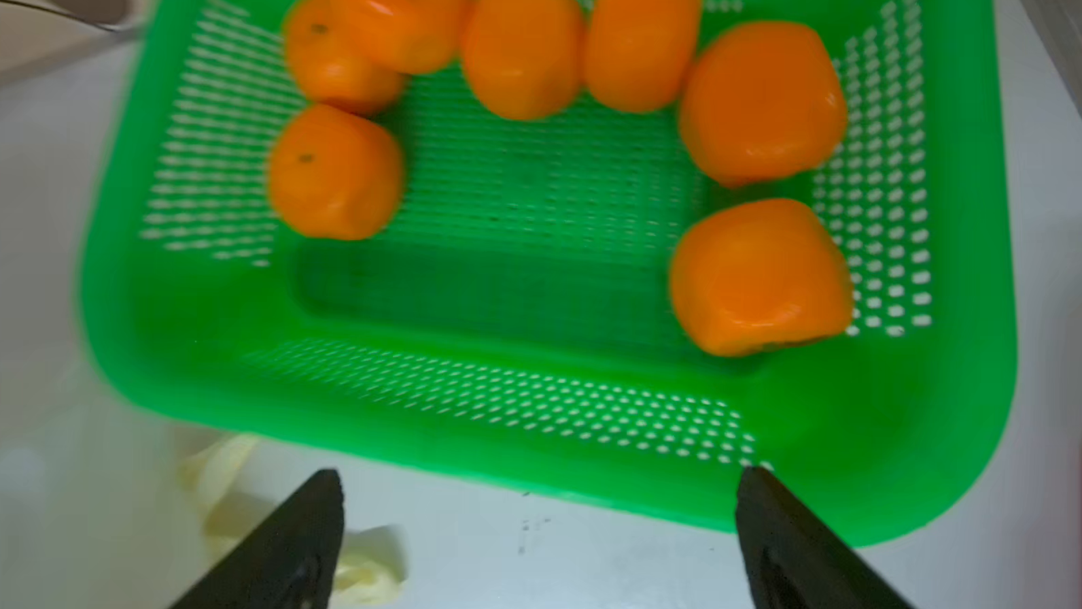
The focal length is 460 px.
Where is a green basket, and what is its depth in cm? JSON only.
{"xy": [541, 390], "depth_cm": 22.5}
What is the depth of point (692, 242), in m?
0.21
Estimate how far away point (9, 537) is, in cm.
30.4
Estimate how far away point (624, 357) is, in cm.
25.8
